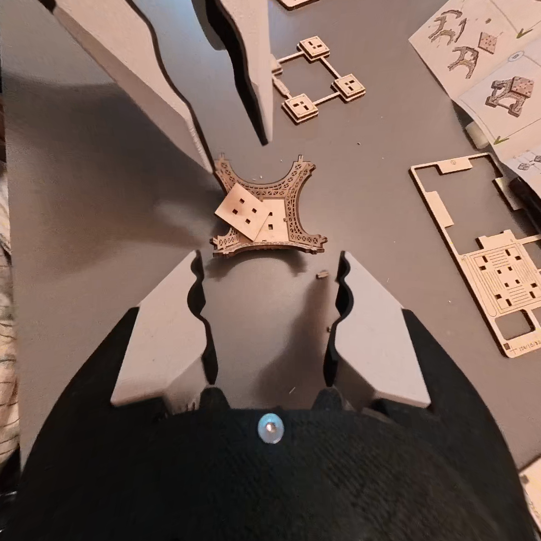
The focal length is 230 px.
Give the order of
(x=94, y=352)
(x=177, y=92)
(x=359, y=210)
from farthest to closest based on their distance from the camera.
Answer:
(x=359, y=210) → (x=177, y=92) → (x=94, y=352)

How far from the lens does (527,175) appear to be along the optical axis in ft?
0.627

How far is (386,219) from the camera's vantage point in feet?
0.614

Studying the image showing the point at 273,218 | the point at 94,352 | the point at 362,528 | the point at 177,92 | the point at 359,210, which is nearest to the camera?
the point at 362,528

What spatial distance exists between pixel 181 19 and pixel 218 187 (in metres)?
0.199

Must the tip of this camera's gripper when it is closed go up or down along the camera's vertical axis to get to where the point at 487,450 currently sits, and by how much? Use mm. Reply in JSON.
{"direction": "down", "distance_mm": 54}

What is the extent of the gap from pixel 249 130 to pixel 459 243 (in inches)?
7.91

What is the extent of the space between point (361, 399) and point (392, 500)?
26 mm

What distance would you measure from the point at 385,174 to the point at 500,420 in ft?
0.648

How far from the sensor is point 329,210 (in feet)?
0.606

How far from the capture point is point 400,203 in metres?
0.193

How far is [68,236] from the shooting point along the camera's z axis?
157 mm

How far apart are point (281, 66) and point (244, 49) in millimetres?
181

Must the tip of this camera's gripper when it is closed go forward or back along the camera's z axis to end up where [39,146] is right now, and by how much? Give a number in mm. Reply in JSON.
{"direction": "forward", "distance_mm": 21}

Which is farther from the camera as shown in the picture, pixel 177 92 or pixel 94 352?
pixel 177 92

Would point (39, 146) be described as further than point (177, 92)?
Yes

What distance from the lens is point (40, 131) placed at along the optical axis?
17.8 centimetres

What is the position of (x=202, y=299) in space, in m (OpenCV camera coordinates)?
(-0.033, 0.014, 0.108)

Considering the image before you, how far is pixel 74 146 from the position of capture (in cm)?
17.7

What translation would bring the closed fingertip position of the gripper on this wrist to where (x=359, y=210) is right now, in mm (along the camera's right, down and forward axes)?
(73, -35, 35)

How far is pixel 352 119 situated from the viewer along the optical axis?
0.704 ft

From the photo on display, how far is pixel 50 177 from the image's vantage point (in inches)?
6.63

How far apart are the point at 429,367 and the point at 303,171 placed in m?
0.142

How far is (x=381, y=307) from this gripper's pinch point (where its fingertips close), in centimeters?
8.3

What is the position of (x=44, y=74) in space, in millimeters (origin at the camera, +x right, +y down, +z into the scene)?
(-192, -167, 193)

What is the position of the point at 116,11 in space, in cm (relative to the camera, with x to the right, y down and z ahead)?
(-4.9, -8.3, 7.3)
